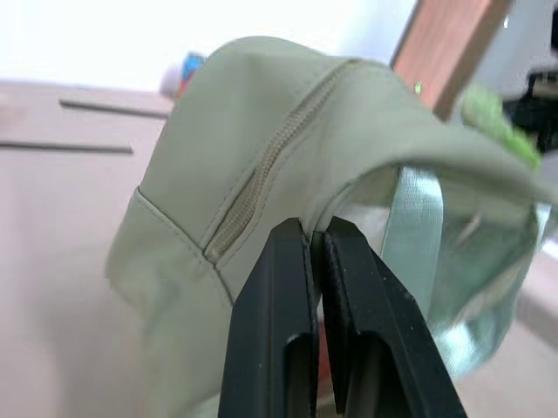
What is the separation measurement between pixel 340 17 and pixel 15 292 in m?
0.91

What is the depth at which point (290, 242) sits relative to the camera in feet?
0.26

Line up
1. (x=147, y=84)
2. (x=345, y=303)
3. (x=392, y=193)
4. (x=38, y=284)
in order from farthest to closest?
(x=147, y=84)
(x=38, y=284)
(x=392, y=193)
(x=345, y=303)

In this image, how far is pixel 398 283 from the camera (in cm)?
6.8

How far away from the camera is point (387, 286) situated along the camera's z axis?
0.07 m

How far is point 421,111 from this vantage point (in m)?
0.12

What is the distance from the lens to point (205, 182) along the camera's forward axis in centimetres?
13.6

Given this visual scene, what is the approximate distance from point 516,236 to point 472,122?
5.09 inches

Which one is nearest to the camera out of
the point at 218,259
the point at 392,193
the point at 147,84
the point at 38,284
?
the point at 392,193

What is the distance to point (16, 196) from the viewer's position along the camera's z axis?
0.29 m

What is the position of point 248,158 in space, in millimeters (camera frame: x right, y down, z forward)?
(-11, -19, 124)

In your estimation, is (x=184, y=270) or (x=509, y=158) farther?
(x=184, y=270)

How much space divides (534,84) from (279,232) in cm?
28.0

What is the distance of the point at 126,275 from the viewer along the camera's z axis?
173mm

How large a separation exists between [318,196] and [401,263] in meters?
0.04

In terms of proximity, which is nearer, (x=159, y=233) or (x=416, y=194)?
(x=416, y=194)

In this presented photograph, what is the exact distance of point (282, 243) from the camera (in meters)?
0.08

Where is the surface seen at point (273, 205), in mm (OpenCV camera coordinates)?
(-2, -2, 118)

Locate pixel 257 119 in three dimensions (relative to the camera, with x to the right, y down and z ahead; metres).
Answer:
(-0.008, -0.032, 0.120)

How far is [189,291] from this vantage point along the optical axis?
0.474 ft

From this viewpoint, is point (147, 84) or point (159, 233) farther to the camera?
point (147, 84)

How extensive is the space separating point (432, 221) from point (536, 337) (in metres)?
0.35

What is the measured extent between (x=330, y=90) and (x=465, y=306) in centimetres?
10.3
